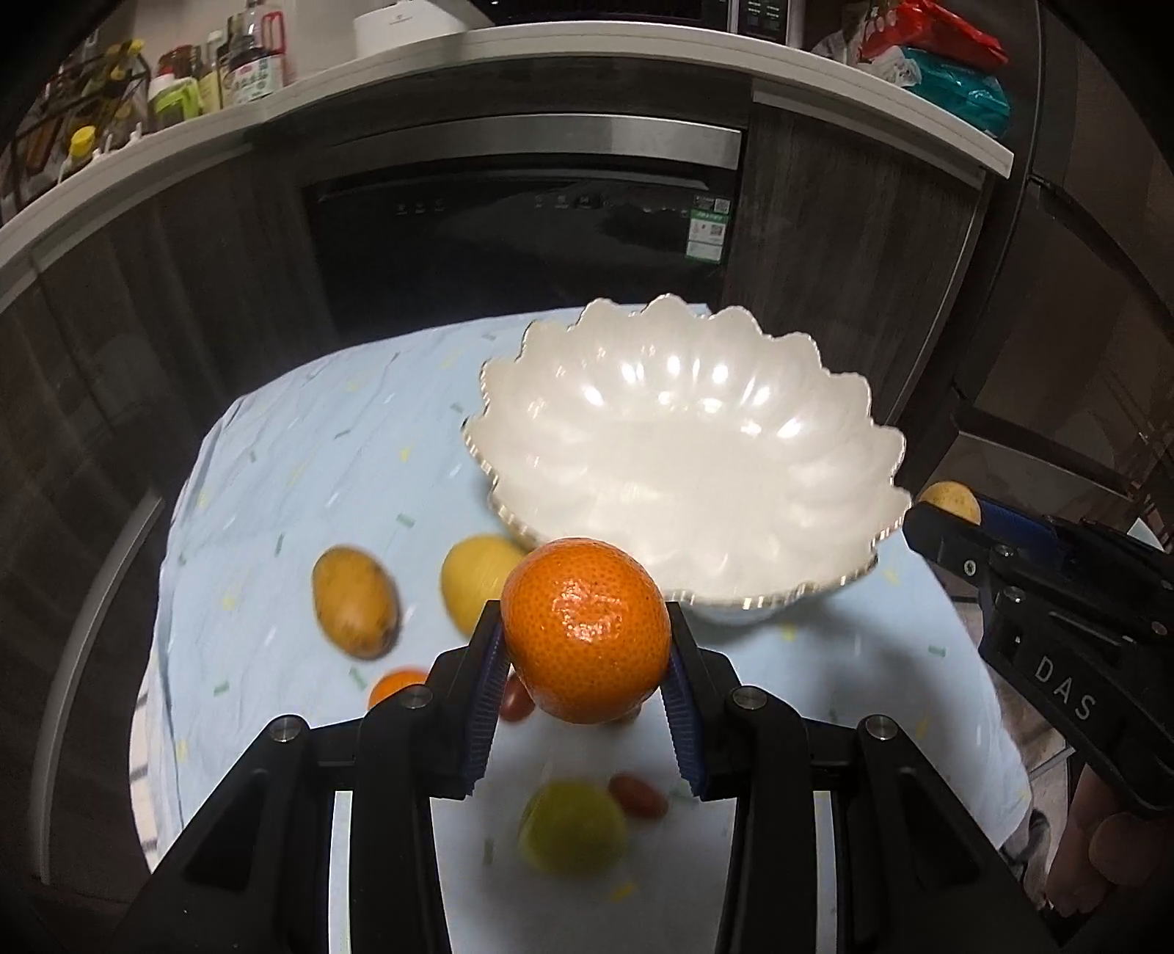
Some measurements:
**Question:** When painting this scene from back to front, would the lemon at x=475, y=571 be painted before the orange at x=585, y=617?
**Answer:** yes

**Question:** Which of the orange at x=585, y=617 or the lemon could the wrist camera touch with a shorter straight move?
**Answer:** the orange

